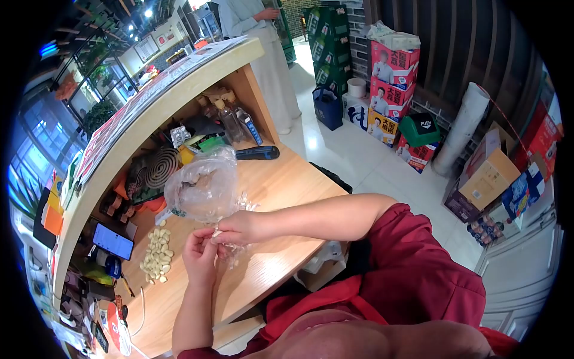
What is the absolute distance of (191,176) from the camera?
0.342m

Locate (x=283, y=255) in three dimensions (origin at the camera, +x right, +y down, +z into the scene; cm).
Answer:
(-1.1, 14.3, 34.5)

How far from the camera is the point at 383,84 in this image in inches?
37.90

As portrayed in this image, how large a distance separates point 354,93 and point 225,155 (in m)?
1.283

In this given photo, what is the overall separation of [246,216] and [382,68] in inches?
46.52

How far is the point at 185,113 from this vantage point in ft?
1.677

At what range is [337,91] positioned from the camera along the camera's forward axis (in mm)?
1356

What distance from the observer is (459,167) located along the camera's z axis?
0.923 meters

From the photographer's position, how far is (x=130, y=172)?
43.9cm

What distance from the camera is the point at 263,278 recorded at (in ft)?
1.083

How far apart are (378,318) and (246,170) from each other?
0.444 metres

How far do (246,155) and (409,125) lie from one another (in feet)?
3.459

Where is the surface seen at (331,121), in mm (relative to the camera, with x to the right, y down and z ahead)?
(365, -527, 1474)

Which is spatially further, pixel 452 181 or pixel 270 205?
pixel 452 181

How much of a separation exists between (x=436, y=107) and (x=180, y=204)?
1.482m

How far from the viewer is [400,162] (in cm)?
121.7

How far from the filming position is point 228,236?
0.300 metres

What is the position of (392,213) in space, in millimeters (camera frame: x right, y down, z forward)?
(174, 52, 270)

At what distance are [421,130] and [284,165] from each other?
102.8 cm
